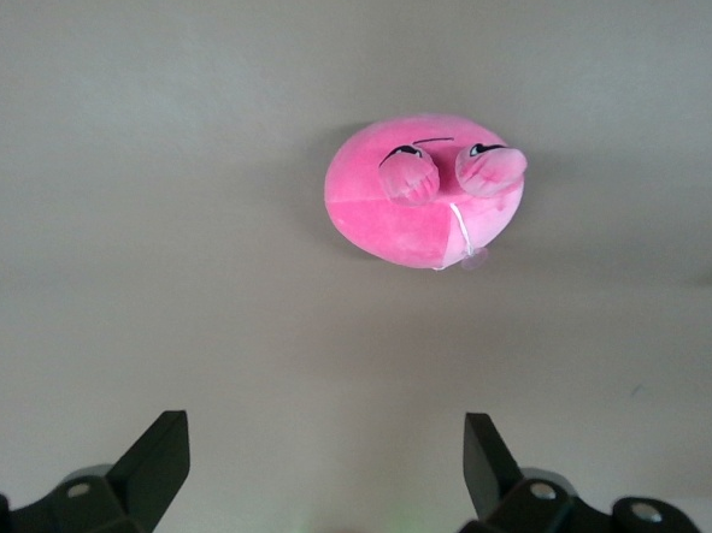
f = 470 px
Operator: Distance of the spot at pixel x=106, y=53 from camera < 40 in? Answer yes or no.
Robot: yes
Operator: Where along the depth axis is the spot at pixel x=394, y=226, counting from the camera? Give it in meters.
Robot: Close to 0.407 m.
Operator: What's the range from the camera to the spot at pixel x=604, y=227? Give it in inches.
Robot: About 21.2 in from the camera.
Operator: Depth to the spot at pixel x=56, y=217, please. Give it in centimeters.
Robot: Around 52.5 cm.
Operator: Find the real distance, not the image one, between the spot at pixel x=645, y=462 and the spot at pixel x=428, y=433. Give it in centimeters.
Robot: Estimated: 30.2 cm.
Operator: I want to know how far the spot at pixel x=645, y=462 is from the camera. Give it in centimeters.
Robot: 63.1 cm.
